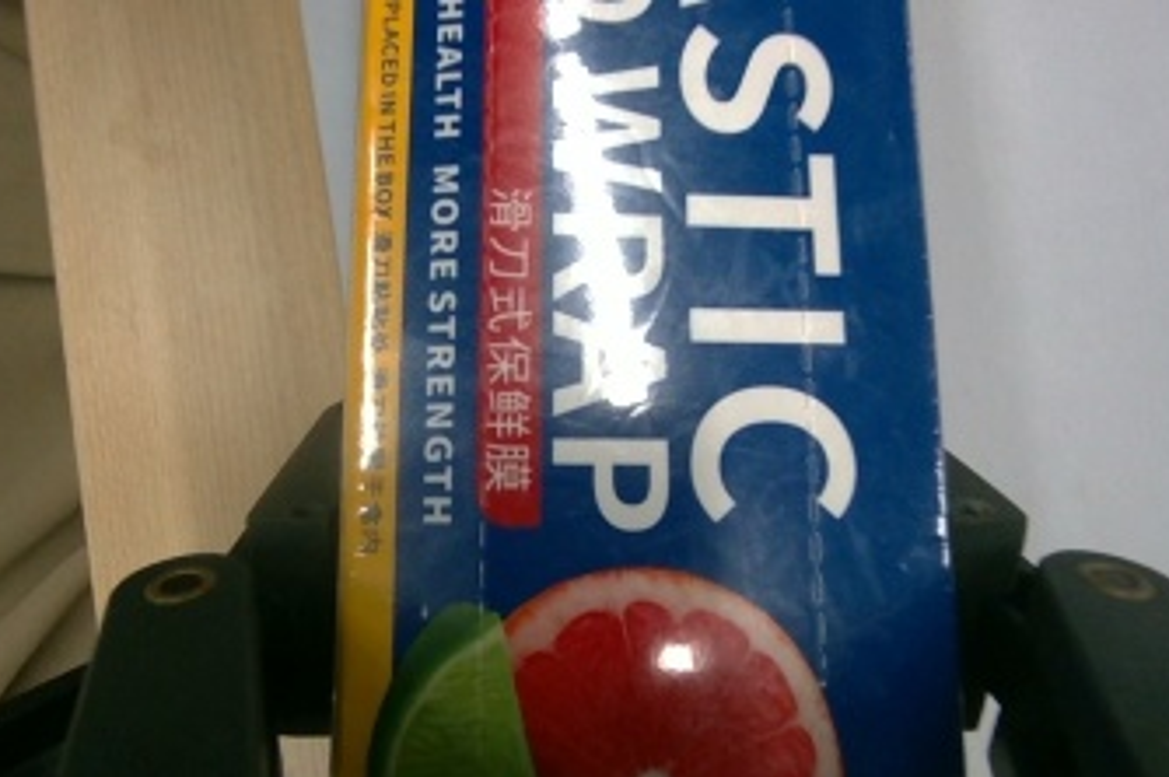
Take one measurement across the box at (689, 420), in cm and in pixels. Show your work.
Physical size ≈ 4.8 cm
Endpoints: (344, 420), (936, 420)
Apparent size = 936 - 344 = 592 px
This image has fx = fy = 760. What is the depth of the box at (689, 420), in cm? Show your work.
Distance from the camera = focal length · physical size / apparent size = 760 · 4.8 / 592 = 6.2 cm
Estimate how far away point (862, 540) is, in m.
0.061
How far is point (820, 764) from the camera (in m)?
0.059
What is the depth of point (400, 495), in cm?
6.0
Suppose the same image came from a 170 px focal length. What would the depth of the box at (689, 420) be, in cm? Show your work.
Distance from the camera = focal length · physical size / apparent size = 170 · 4.8 / 592 = 1.4 cm
